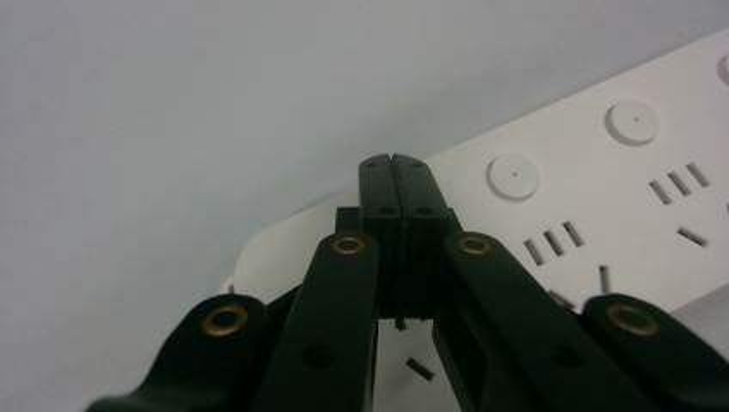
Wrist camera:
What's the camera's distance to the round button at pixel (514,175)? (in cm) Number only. 11.1
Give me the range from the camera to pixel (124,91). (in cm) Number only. 17.0
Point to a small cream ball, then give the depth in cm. Small cream ball not found.
